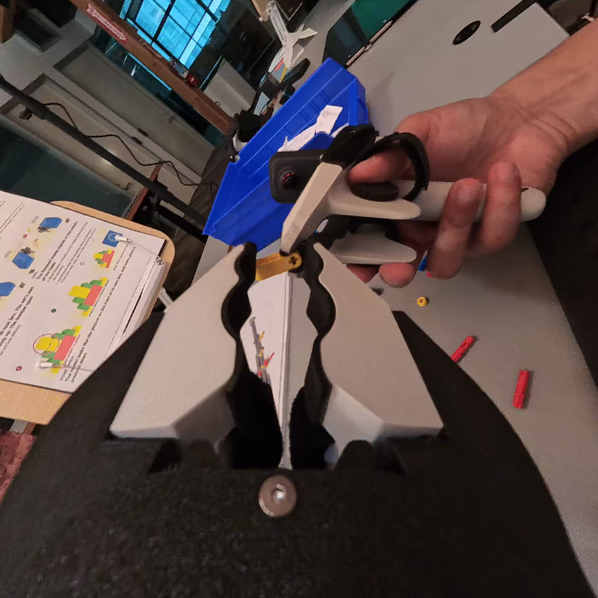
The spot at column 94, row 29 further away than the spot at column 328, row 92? yes
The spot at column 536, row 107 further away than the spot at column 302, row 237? yes
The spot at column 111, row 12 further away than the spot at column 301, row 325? yes
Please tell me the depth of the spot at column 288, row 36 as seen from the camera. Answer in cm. 117.6 cm
